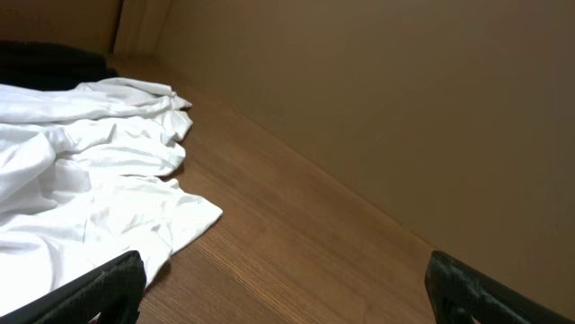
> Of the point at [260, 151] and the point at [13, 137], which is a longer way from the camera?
That's the point at [260, 151].
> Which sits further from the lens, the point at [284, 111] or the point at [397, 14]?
It's the point at [284, 111].
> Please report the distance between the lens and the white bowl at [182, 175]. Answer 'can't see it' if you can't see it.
can't see it
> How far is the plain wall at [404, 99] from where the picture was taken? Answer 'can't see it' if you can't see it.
It's 21.4 inches away.
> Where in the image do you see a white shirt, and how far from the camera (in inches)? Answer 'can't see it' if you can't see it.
[81, 171], 11.9 inches
